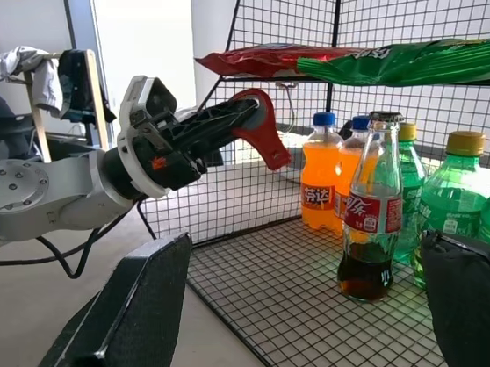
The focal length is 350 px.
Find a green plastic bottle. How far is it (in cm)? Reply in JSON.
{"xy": [412, 169], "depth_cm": 36.3}
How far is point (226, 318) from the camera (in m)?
0.310
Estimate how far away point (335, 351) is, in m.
0.274
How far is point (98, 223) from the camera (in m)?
0.303
